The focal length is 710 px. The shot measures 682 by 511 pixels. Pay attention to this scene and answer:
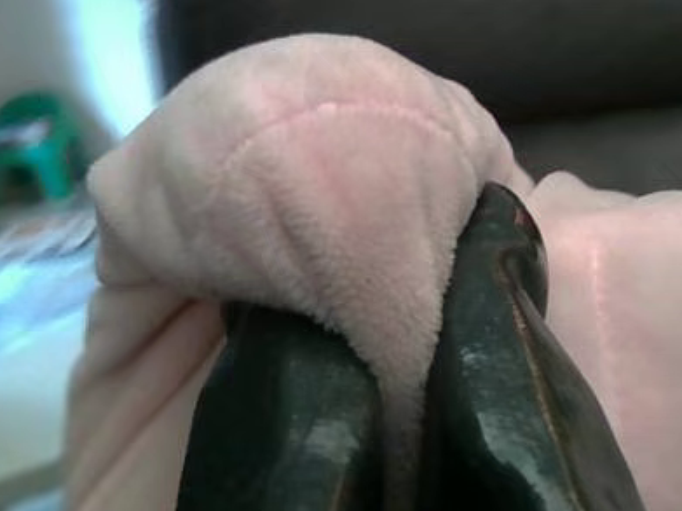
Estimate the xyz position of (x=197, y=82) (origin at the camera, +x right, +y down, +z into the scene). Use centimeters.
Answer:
(-1.5, -1.8, 7.2)

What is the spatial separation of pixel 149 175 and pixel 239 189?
1.4 cm

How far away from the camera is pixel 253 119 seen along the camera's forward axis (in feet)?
0.211

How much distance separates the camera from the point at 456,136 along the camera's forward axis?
0.246 feet

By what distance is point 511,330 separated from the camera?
0.061 metres

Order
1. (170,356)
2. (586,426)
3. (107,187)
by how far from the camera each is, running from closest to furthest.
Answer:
(586,426) < (107,187) < (170,356)

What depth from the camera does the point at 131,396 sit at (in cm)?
11.2

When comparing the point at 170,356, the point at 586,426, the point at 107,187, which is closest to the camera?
the point at 586,426

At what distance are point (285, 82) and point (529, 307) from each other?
0.031 meters

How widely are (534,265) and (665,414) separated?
0.113 ft

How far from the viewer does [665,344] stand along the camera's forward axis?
98mm

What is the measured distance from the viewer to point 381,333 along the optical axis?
6.1 cm

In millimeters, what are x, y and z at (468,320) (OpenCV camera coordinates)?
(11, 5, 62)

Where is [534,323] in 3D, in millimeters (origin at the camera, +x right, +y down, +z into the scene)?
(17, 6, 63)

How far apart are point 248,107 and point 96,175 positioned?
0.027 m

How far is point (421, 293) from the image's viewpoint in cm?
6.3

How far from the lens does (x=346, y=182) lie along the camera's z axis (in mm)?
63

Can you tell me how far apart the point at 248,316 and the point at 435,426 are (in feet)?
0.063

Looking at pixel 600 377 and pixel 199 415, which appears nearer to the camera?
pixel 199 415

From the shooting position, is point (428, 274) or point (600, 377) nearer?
point (428, 274)

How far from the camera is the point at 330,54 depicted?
72mm

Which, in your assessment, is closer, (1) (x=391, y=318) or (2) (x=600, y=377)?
(1) (x=391, y=318)
